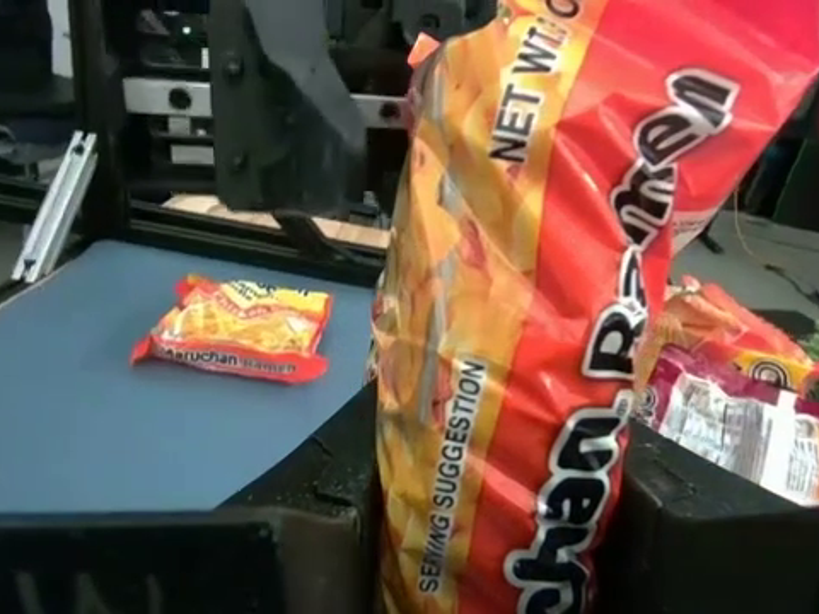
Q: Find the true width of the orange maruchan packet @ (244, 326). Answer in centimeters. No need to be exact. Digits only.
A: 11
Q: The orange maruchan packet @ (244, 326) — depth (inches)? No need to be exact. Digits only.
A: 16
